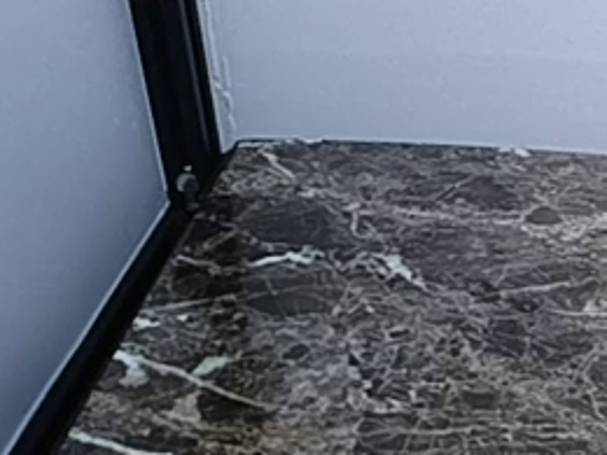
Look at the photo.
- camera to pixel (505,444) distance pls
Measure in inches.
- Somewhere near 9.9 inches.
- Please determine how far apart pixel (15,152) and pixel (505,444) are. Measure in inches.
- The distance is about 8.9 inches.
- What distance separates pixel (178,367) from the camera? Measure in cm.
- That's 29.6 centimetres.
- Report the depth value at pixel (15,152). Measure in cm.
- It's 32.4 centimetres away.
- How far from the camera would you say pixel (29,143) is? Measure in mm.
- It's roughly 335 millimetres from the lens.
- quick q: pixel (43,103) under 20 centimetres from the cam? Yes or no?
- No
